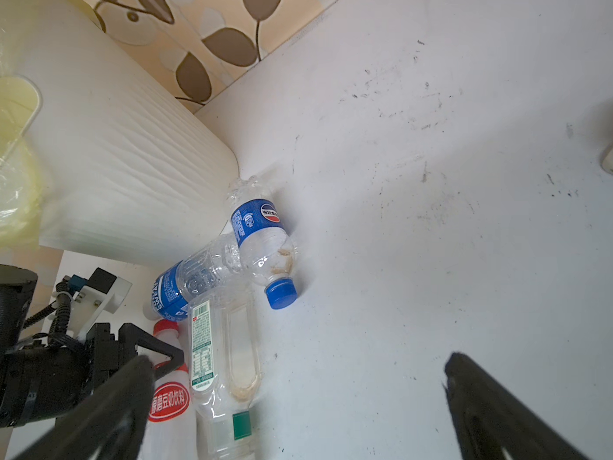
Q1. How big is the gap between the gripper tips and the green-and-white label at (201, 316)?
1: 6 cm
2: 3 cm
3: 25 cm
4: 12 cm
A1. 3

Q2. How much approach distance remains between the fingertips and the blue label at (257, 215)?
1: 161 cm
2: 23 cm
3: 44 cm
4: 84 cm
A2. 2

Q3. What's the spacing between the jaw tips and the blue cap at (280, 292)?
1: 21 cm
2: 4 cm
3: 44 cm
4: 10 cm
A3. 1

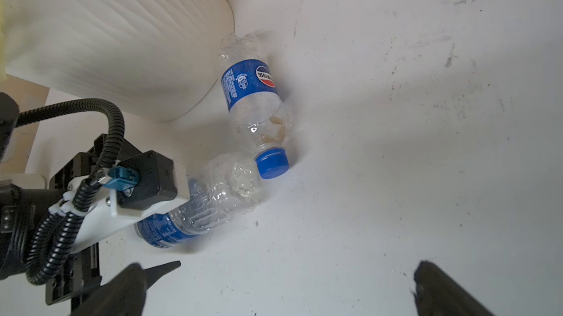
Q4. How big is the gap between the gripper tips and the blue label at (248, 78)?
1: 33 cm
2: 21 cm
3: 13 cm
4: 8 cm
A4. 2

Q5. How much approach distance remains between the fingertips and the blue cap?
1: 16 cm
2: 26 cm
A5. 1

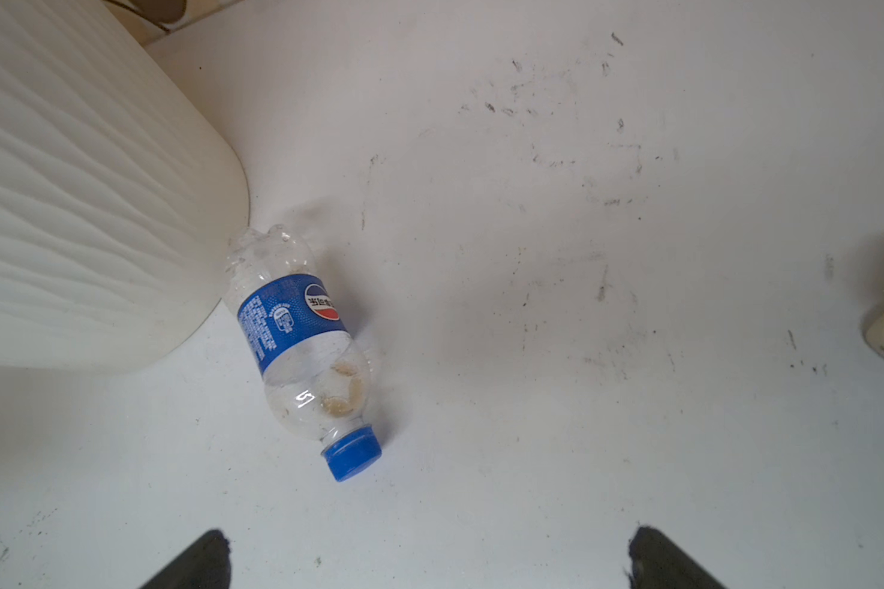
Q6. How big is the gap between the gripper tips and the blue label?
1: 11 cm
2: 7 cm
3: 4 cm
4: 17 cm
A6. 4

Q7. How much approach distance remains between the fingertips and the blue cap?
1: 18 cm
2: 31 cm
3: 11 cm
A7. 3

